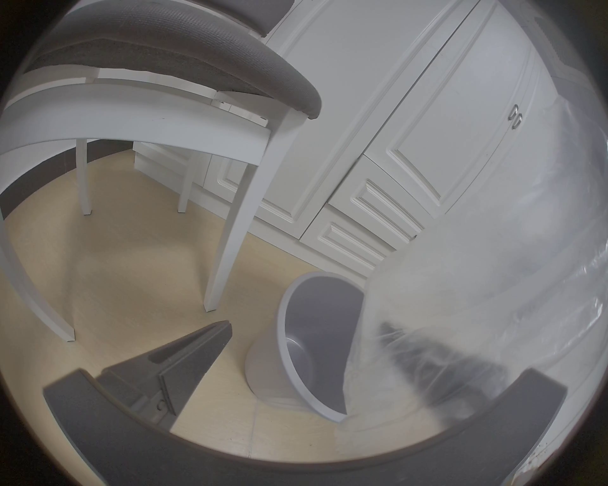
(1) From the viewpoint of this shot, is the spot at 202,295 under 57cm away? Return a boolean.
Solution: true
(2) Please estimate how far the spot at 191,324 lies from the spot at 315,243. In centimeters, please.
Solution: 47.0
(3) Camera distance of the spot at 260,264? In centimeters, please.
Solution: 53.8
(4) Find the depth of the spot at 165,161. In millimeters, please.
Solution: 458
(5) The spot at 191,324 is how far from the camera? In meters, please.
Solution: 0.291
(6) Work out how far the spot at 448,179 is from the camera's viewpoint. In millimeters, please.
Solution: 422
